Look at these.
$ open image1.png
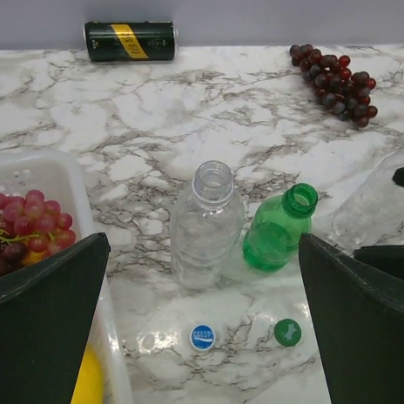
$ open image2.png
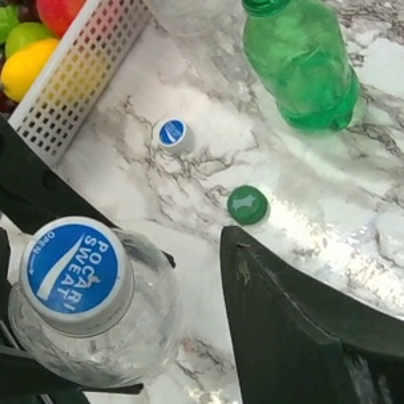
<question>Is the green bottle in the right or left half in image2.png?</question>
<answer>right</answer>
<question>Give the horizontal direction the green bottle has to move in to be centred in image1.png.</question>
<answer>left</answer>
